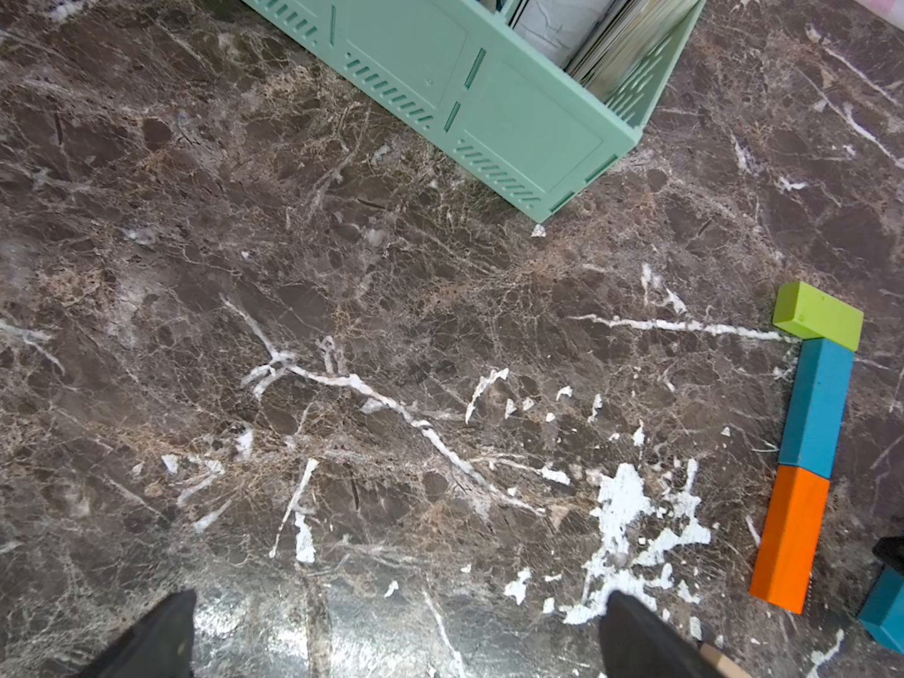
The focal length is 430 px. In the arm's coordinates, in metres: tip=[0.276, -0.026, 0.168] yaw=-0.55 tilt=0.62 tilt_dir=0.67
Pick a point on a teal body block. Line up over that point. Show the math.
Teal body block: pixel (823, 372)
Where the gripper would land: (335, 501)
Error right in the image ≈ 0.342 m
Error up in the image ≈ 0.074 m
Image right, in the arm's axes = (cos(yaw), sin(yaw)) = (cos(-0.55), sin(-0.55)) = (0.853, -0.523)
Image up, in the arm's axes = (-sin(yaw), cos(yaw)) = (0.523, 0.853)
Move = error right * image right + error up * image up = 0.342 * (0.853, -0.523) + 0.074 * (0.523, 0.853) = (0.330, -0.116) m
New position = tip + move = (0.276, -0.026) + (0.330, -0.116) = (0.606, -0.142) m
Distance to move = sqrt(0.330^2 + (-0.116)^2) = 0.350 m
Lined up before moving (within 0.02 m)? 0.350 >= 0.02, so no
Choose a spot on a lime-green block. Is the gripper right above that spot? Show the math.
Lime-green block: pixel (810, 314)
Where the gripper would land: (335, 501)
Error right in the image ≈ 0.335 m
Error up in the image ≈ 0.112 m
Image right, in the arm's axes = (cos(yaw), sin(yaw)) = (cos(-0.55), sin(-0.55)) = (0.853, -0.523)
Image up, in the arm's axes = (-sin(yaw), cos(yaw)) = (0.523, 0.853)
Move = error right * image right + error up * image up = 0.335 * (0.853, -0.523) + 0.112 * (0.523, 0.853) = (0.344, -0.080) m
New position = tip + move = (0.276, -0.026) + (0.344, -0.080) = (0.620, -0.106) m
Distance to move = sqrt(0.344^2 + (-0.080)^2) = 0.353 m
Lined up (within 0.02 m)? 0.353 >= 0.02, so no
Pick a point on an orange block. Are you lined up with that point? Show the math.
Orange block: pixel (802, 490)
Where the gripper would land: (335, 501)
Error right in the image ≈ 0.316 m
Error up in the image ≈ -0.003 m
Image right, in the arm's axes = (cos(yaw), sin(yaw)) = (cos(-0.55), sin(-0.55)) = (0.853, -0.523)
Image up, in the arm's axes = (-sin(yaw), cos(yaw)) = (0.523, 0.853)
Move = error right * image right + error up * image up = 0.316 * (0.853, -0.523) + (-0.003) * (0.523, 0.853) = (0.268, -0.168) m
New position = tip + move = (0.276, -0.026) + (0.268, -0.168) = (0.544, -0.194) m
Distance to move = sqrt(0.268^2 + (-0.168)^2) = 0.316 m
Lined up (within 0.02 m)? 0.316 >= 0.02, so no
